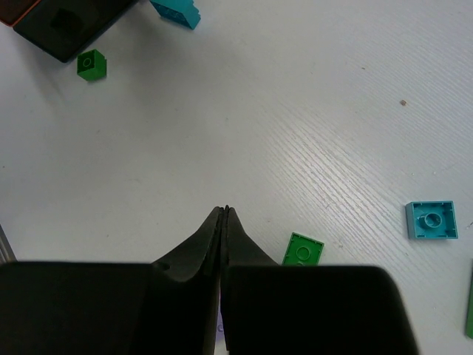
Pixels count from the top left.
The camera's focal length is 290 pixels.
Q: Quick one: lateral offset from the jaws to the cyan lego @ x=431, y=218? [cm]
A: 18.0 centimeters to the right
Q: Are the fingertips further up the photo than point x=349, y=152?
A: no
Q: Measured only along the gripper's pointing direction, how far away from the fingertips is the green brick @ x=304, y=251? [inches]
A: about 1.8 inches
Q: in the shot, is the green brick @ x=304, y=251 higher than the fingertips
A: no
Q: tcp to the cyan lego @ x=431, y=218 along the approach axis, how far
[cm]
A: about 5.6 centimeters
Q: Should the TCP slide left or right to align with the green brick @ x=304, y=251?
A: right
